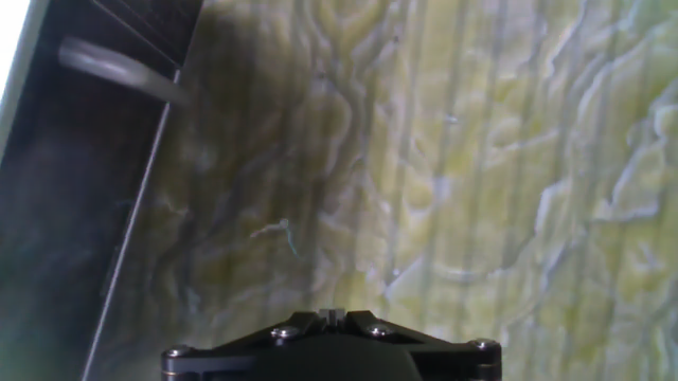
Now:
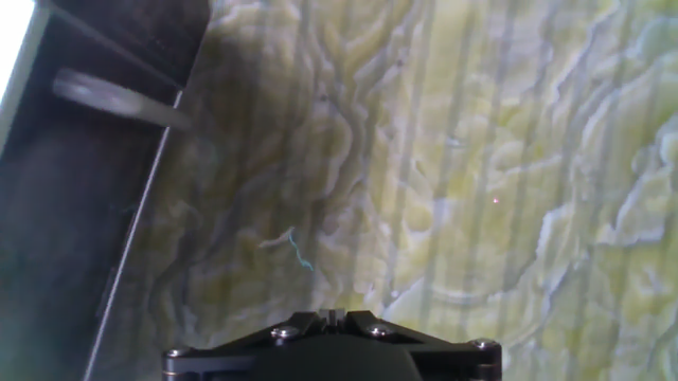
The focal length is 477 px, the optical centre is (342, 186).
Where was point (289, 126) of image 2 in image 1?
[288, 105]
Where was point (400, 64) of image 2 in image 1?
[397, 40]
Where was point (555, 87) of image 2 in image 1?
[550, 61]
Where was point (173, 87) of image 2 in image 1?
[171, 64]
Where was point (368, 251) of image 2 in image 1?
[368, 229]
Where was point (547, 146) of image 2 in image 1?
[543, 122]
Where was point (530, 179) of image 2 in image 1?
[527, 155]
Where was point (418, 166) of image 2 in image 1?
[418, 145]
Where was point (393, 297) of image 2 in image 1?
[394, 275]
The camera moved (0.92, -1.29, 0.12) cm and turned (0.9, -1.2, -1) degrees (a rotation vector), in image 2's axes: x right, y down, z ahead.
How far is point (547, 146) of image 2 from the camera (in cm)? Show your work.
Match in image 1: (543, 122)
Lens distortion: small
With the camera's turn undone = (543, 122) rotated by (-0.9, 1.2, 1) degrees = (556, 133)
Shift in y = 133 - 146 = -13 px
Pixels from centre = 133 - 186 = -53 px
Depth = (focal length * move down - pixels from centre * move ahead) / shift = (477 * (-1.29) - (-53) * 0.12) / (-13) = (-615.33 - (-6.36)) / (-13) = -608.97 / (-13) = 46.8 cm
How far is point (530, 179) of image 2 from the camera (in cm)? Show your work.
Match in image 1: (527, 155)
Lens distortion: small
With the camera's turn undone = (527, 155) rotated by (-0.9, 1.2, 1) degrees = (539, 166)
Shift in y = 166 - 179 = -13 px
Pixels from centre = 166 - 186 = -20 px
Depth = (focal length * move down - pixels from centre * move ahead) / shift = (477 * (-1.29) - (-20) * 0.12) / (-13) = (-615.33 - (-2.4)) / (-13) = -612.93 / (-13) = 47.1 cm
